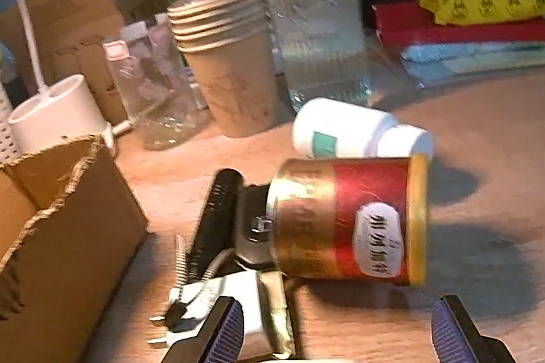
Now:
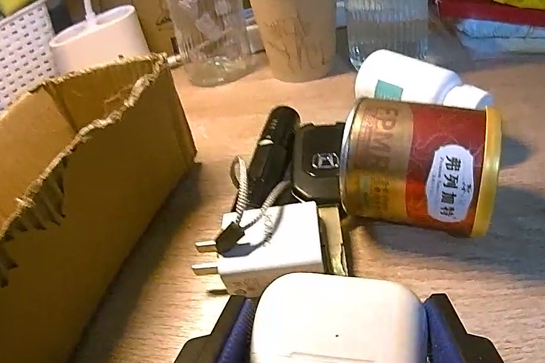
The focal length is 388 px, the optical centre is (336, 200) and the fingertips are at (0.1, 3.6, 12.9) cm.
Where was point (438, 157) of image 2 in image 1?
[361, 217]
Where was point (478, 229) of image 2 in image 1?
[415, 279]
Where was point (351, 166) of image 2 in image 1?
[279, 235]
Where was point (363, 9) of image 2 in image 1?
[296, 55]
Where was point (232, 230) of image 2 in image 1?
[177, 306]
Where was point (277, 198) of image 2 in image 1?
[219, 268]
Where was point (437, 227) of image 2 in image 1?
[377, 281]
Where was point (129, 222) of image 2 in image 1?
[88, 301]
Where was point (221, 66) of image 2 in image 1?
[171, 127]
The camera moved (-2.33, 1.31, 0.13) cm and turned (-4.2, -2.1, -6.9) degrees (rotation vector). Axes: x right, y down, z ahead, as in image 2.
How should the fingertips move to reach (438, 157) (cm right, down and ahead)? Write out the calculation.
In image 1: (361, 217)
Lens distortion: small
Corrected for the turn = (361, 217) rotated by (4.2, 2.1, 6.9) degrees = (375, 192)
Parallax in x = 375 - 438 = -63 px
Pixels from centre = 375 - 336 = 39 px
Depth = (focal length × move right - pixels from centre × move ahead) / parallax = (388 × (-2.33) - 39 × 0.13) / (-63) = (-904.04 - 5.07) / (-63) = -909.11 / (-63) = 14.4 cm
Right of the camera = (x - centre x) × depth / focal length = (438 - 336) × 14.4 / 388 = 3.8 cm
Down from the camera = (y - centre y) × depth / focal length = (157 - 200) × 14.4 / 388 = -1.6 cm
Offset = (right, down, depth) - fingertips = (3.8, -1.6, 14.4) - (0.1, 3.6, 12.9) = (3.7, -5.2, 1.5) cm
Between the fingers? no
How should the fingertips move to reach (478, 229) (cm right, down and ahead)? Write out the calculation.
In image 1: (415, 279)
Lens distortion: too large to triangulate
Depth by eye ≈ 14.5 cm
Right of the camera ≈ 5.6 cm
Down from the camera ≈ 1.1 cm
Offset = (right, down, depth) - fingertips = (5.6, 1.1, 14.5) - (0.1, 3.6, 12.9) = (5.5, -2.5, 1.6) cm
Between the fingers? no
